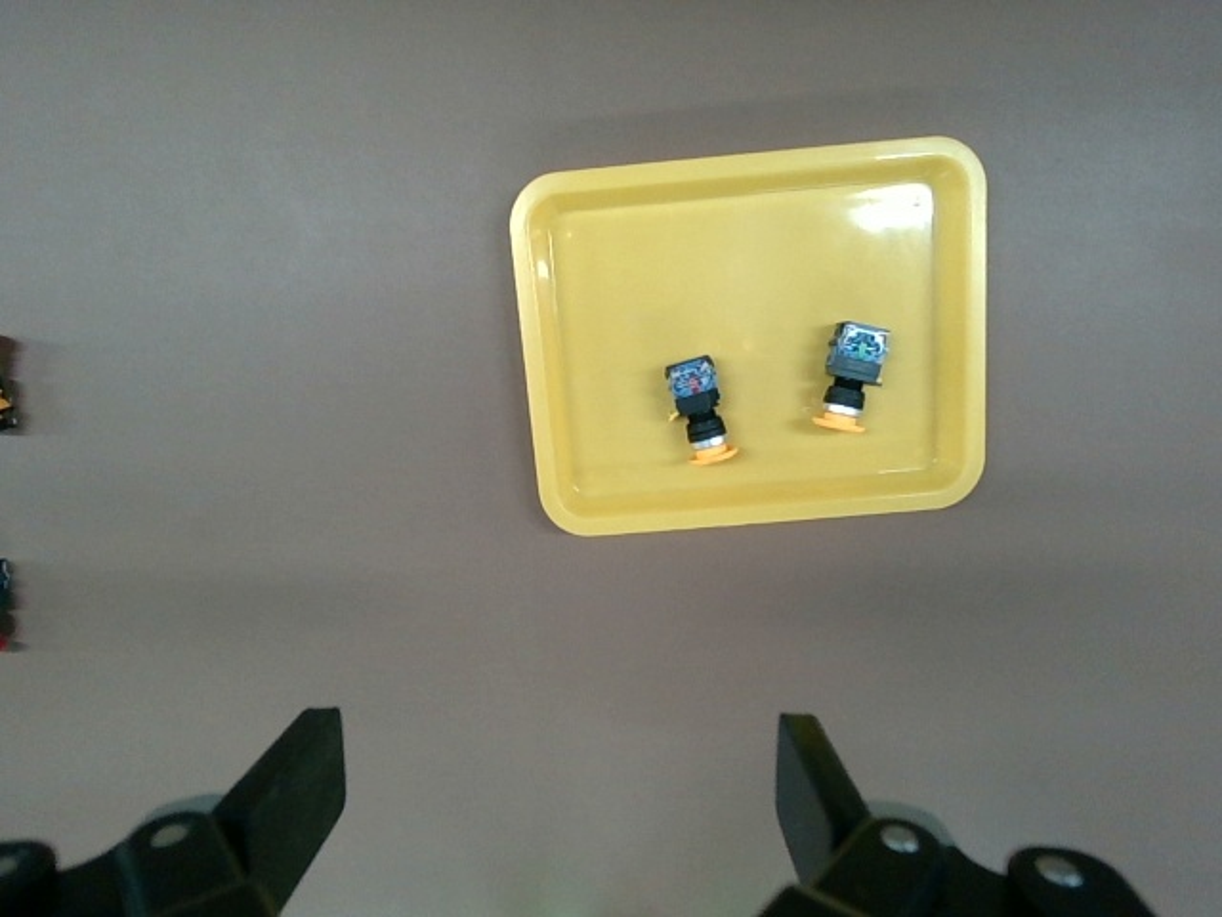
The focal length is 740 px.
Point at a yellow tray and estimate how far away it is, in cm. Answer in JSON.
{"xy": [652, 266], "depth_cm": 55.1}
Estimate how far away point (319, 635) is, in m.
0.612
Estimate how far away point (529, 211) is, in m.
0.522
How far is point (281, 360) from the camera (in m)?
0.571
